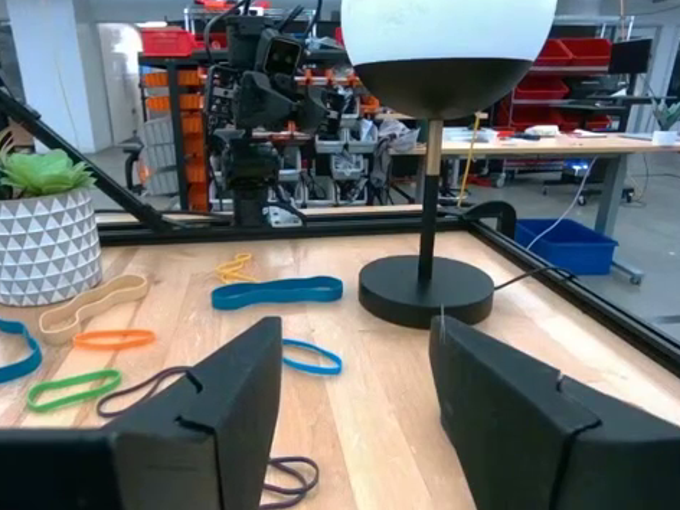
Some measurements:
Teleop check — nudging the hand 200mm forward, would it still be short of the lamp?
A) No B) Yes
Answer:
B) Yes
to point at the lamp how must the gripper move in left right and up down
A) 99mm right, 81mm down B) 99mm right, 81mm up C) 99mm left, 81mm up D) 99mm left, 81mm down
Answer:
B) 99mm right, 81mm up
